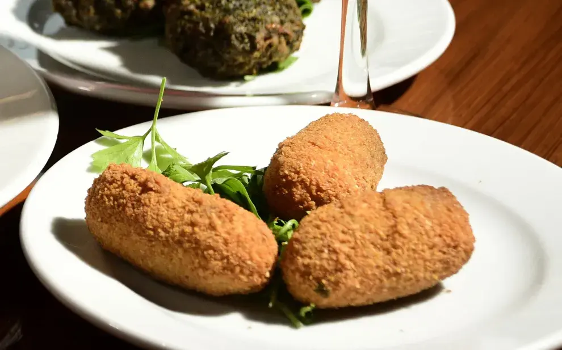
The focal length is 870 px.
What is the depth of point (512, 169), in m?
0.390
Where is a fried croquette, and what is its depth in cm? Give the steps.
Location: (179, 232)
Edges: (87, 195), (271, 270)
Apparent span = sqrt((271 - 87)^2 + (270 - 195)^2) = 199 px
Actual span ≈ 7.6 cm
Depth = focal length * actual span / apparent span = 870 * 7.6 / 199 = 33.2 cm
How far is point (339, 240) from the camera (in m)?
0.328
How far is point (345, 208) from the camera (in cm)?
33.9
